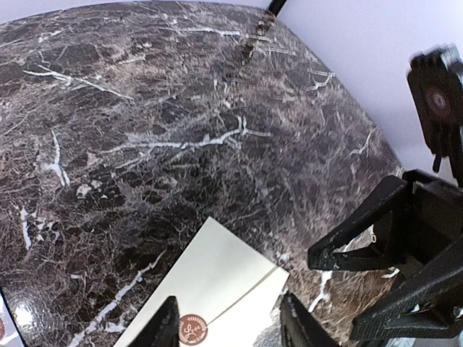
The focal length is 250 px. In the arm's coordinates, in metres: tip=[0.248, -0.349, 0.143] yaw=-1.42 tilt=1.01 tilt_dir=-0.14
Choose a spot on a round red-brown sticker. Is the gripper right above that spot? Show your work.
Round red-brown sticker: at (193, 327)
Spot straight below the gripper: (170, 305)
Error right in the picture: about 0.021 m
Error up in the picture: about -0.020 m
Picture right, in the arm's axes = (cos(yaw), sin(yaw)) = (cos(-1.42), sin(-1.42)) = (0.150, -0.989)
Picture up, in the arm's axes = (-sin(yaw), cos(yaw)) = (0.989, 0.150)
Move = error right * picture right + error up * picture up = 0.021 * (0.150, -0.989) + (-0.020) * (0.989, 0.150) = (-0.017, -0.024) m
Goal = tip + move = (0.248, -0.349) + (-0.017, -0.024) = (0.231, -0.373) m
Distance to move = sqrt((-0.017)^2 + (-0.024)^2) = 0.029 m
Lined up (within 0.02 m)? 0.029 >= 0.02, so no
